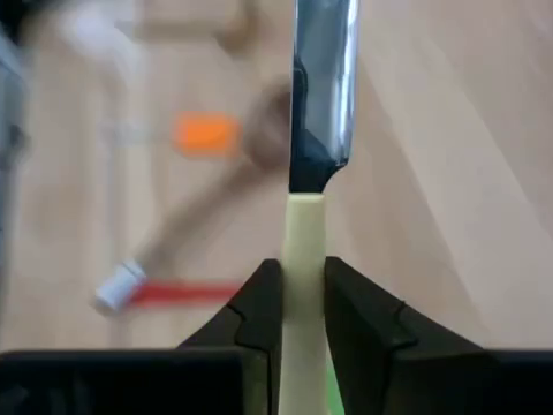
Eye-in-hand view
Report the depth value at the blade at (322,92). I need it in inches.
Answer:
3.4 inches
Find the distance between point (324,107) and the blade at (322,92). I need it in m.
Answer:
0.003 metres
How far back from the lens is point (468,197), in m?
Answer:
0.212 metres
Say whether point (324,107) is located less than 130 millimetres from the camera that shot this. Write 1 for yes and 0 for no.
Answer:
1
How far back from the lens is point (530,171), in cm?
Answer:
20.3 centimetres
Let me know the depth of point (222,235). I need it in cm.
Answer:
27.8 centimetres
